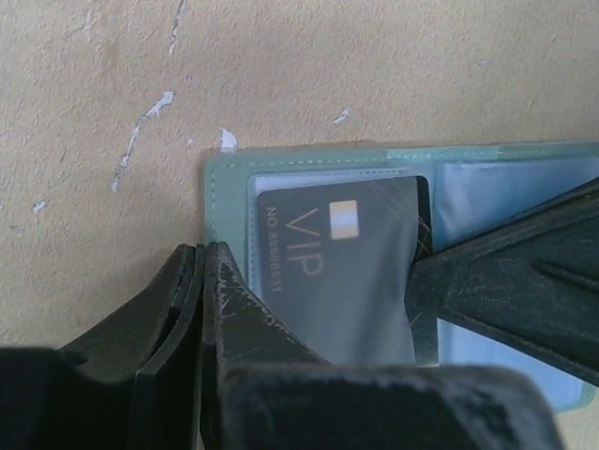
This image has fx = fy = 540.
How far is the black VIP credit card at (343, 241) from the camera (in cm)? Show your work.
True size ≈ 5.0 cm
Edge pixels: (339, 184), (352, 346)
Size in the image = √((352 − 339)² + (346 − 184)²) = 163 px
Depth = focal length × true size / size in the image = 540 × 5.0 / 163 = 16.6 cm
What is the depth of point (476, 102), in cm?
18.0
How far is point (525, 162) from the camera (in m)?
0.185
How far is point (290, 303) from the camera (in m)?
0.158
